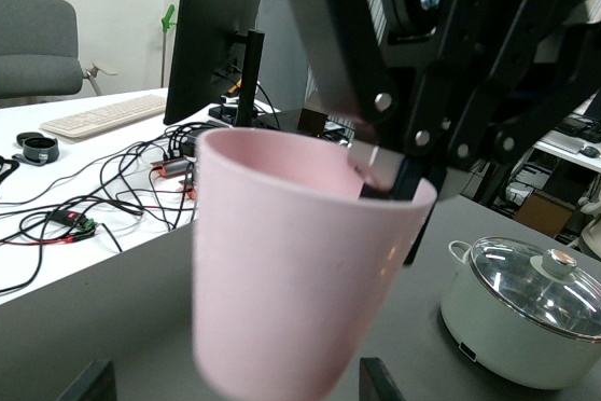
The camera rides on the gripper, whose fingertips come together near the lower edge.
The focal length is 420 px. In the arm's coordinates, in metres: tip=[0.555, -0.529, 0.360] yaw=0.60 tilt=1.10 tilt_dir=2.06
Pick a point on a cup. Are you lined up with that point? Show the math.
Cup: pixel (295, 277)
Going straight down, the gripper lands: below the image
Error right in the image ≈ 0.014 m
Error up in the image ≈ 0.017 m
Image right, in the arm's axes = (cos(yaw), sin(yaw)) = (cos(0.60), sin(0.60)) = (0.825, 0.565)
Image up, in the arm's axes = (-sin(yaw), cos(yaw)) = (-0.565, 0.825)
Move = error right × image right + error up × image up = 0.014 × (0.825, 0.565) + 0.017 × (-0.565, 0.825) = (0.002, 0.022) m
New position = tip + move = (0.555, -0.529) + (0.002, 0.022) = (0.557, -0.507) m
Length of the move = √(0.002² + 0.022²) = 0.022 m
Lined up (within 0.02 m)? 0.022 ≥ 0.02, so no
